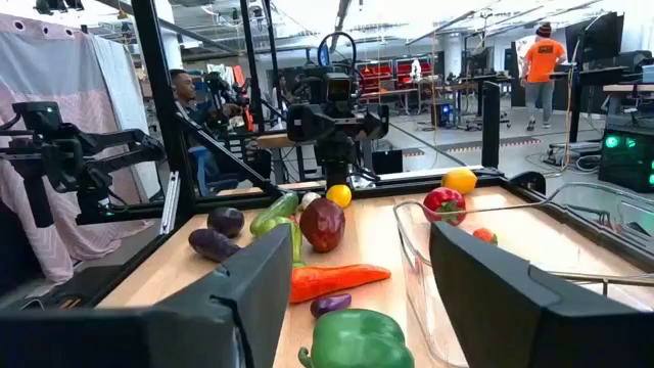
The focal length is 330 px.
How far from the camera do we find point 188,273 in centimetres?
53.6

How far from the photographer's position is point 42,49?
8.835 ft

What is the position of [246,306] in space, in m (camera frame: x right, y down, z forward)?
(-0.016, 0.024, 0.065)

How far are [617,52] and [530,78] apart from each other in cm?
86.4

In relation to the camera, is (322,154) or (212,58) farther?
(212,58)

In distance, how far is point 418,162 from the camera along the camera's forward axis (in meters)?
3.514

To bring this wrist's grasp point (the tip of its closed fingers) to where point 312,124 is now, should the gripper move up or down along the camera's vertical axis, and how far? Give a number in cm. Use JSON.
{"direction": "up", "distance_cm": 11.7}

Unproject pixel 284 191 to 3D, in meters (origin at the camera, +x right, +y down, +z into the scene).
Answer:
(-0.102, 0.021, 0.814)

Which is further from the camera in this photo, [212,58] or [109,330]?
[212,58]

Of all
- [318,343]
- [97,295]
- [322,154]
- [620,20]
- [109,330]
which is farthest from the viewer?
[620,20]

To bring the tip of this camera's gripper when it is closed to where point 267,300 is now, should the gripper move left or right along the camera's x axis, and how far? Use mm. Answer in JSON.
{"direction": "left", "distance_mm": 24}

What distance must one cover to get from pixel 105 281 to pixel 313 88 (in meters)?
0.471

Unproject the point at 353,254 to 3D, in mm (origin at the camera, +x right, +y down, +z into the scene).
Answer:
(42, 111, 525)

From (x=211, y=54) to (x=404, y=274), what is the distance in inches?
194.96

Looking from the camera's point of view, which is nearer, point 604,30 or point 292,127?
point 292,127

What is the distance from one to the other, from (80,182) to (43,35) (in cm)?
308.4

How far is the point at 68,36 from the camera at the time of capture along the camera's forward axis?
2934 mm

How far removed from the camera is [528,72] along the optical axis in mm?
3944

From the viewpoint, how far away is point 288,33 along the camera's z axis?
3.449 m

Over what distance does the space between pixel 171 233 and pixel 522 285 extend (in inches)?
29.94

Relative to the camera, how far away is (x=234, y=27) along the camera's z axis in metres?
4.622

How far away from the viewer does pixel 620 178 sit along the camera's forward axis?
2.432 metres

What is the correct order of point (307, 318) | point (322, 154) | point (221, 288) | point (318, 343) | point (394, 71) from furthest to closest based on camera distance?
point (394, 71) > point (322, 154) > point (307, 318) > point (318, 343) > point (221, 288)

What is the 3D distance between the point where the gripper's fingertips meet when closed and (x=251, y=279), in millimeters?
48

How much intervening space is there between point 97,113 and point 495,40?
498.1 cm

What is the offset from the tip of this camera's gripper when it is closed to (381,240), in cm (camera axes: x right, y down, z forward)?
(8.2, 7.8, 44.9)

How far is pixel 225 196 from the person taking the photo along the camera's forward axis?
0.860 metres
